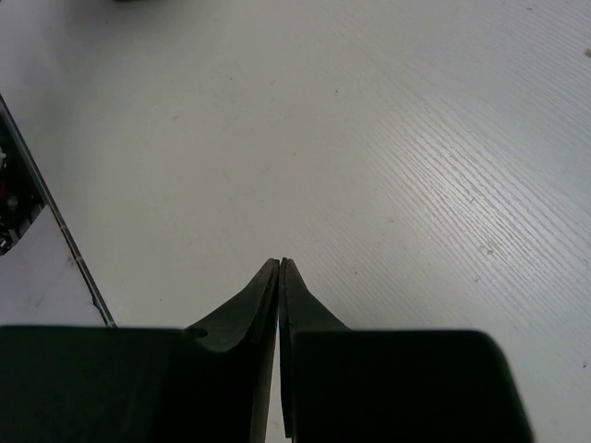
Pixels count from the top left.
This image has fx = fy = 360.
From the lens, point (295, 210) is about 33.1 cm away.
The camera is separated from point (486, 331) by 25.9 cm.
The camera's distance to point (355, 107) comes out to 32.0 cm.
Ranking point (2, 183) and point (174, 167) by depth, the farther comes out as point (2, 183).
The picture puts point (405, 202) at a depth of 29.3 cm.
